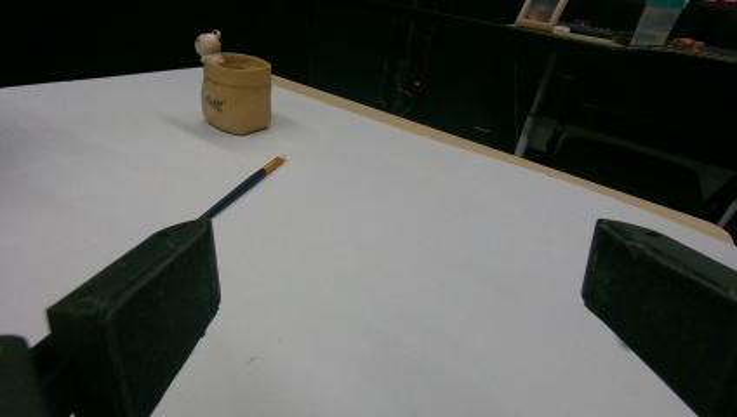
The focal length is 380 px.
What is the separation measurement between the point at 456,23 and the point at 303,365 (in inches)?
50.10

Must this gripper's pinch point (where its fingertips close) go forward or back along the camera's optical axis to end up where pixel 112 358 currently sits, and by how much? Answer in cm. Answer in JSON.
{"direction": "back", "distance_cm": 6.1}

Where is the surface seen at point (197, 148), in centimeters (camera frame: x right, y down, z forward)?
(-18.2, -6.4, 40.3)

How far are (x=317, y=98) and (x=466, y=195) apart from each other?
1.271 ft

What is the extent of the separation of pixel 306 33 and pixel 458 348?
1.527m

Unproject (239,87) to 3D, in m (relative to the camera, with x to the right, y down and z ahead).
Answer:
(-0.141, -0.132, 0.413)

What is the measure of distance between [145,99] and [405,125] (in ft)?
1.226

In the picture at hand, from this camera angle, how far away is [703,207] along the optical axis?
0.980 m

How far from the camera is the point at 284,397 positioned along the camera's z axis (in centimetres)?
18.6

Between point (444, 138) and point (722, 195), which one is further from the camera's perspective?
point (722, 195)

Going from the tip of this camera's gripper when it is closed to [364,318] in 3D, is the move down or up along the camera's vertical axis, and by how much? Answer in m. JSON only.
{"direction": "down", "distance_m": 0.063}

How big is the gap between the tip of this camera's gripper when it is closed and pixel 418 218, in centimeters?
23.1

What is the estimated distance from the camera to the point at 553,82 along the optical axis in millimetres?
1513

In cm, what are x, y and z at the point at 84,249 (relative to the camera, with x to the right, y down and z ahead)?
(-19.3, 2.8, 25.5)

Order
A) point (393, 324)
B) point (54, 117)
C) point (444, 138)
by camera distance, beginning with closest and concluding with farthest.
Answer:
point (393, 324), point (54, 117), point (444, 138)

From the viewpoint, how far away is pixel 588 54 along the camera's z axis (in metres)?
1.038

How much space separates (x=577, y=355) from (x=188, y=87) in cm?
58.9

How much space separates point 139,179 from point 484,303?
30.8 cm

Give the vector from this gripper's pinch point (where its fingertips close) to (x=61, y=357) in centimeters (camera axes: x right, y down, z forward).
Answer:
(-5.0, 1.4, -6.2)

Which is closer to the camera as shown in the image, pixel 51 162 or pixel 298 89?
pixel 51 162

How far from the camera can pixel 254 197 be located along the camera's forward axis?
0.337m

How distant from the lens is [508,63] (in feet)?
5.712

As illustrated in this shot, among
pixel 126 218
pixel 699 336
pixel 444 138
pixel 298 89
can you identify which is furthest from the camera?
pixel 298 89

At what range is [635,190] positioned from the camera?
1.015 metres

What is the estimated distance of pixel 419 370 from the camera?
0.684 feet

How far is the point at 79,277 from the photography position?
23.4 cm

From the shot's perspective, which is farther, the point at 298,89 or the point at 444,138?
the point at 298,89
